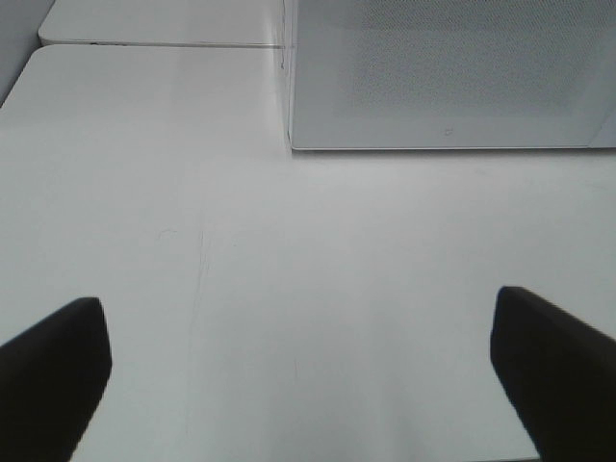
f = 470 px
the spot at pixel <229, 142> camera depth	0.540 meters.
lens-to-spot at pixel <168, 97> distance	0.593 meters.
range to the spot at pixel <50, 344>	0.095 meters.
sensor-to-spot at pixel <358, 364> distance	0.370 meters.
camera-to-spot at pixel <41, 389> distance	0.092 meters.
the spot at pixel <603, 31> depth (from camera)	0.433 meters.
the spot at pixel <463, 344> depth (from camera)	0.387 meters.
